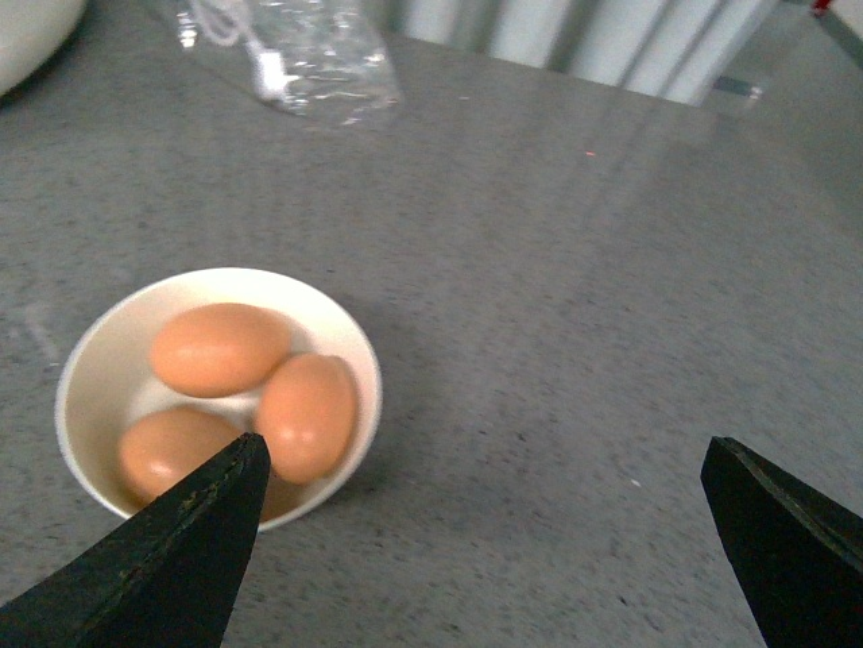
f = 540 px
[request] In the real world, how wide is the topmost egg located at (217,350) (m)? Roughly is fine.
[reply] 0.04 m
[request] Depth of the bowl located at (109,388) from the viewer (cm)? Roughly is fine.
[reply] 21 cm
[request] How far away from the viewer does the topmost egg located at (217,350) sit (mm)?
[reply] 224 mm
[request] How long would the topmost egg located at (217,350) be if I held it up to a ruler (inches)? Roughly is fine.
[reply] 2 in
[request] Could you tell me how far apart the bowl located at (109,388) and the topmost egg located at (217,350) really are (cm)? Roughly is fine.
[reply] 4 cm
